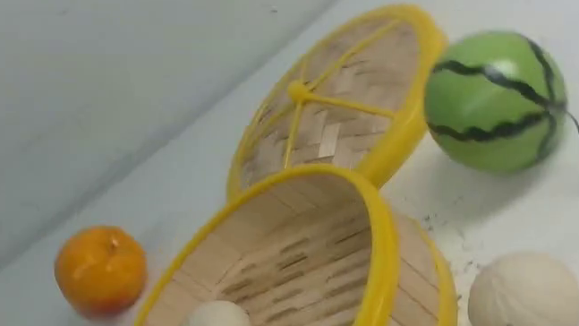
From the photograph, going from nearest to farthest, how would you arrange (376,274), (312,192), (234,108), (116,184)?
(376,274) → (312,192) → (234,108) → (116,184)

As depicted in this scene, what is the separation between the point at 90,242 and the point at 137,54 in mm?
243

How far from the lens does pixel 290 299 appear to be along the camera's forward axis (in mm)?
510

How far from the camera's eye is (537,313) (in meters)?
0.37

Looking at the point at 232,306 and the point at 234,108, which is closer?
the point at 232,306

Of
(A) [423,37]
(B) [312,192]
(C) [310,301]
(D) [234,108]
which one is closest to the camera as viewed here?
(C) [310,301]

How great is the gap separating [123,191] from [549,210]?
594mm

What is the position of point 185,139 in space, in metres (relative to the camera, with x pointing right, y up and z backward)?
(-0.115, 0.026, -0.899)

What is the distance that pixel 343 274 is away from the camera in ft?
1.61

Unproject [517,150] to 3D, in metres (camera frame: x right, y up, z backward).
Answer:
(0.122, 0.007, -0.445)

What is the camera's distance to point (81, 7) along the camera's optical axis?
816mm

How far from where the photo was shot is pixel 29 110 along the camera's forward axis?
0.89 m

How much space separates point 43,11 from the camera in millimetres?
816

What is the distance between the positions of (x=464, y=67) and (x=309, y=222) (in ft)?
0.52

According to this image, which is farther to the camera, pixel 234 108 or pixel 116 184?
pixel 116 184

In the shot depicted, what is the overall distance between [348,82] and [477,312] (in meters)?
0.28

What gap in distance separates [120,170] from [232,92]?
176 mm

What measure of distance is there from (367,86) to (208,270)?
0.592 ft

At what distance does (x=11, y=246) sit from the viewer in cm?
100.9

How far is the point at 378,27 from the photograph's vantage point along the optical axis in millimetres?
658

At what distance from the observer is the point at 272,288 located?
53.2 cm

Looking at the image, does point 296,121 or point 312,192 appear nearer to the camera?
point 312,192

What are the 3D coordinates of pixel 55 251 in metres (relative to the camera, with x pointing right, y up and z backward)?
(-0.281, -0.106, -0.961)
